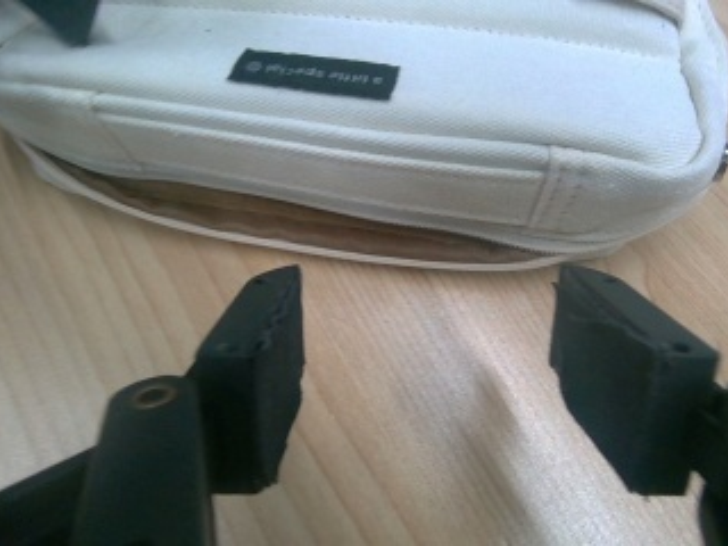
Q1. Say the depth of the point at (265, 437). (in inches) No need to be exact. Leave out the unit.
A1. 3

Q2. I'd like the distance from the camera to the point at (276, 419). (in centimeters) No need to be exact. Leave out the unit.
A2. 8

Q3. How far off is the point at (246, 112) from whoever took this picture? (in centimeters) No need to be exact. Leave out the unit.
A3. 12

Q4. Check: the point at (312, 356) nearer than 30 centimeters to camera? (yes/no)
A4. Yes.

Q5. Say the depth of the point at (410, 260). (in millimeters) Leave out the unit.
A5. 149

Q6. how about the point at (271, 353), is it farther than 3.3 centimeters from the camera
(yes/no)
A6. Yes.

